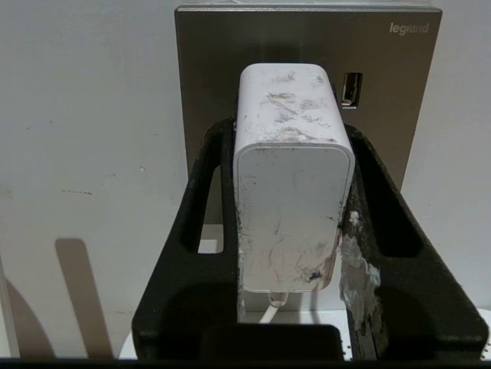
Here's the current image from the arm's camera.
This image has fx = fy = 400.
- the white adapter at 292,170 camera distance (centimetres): 9.8
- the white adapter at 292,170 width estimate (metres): 0.029
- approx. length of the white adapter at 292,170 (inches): 2.7
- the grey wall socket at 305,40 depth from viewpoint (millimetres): 136
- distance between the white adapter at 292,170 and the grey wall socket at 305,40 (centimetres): 5.7
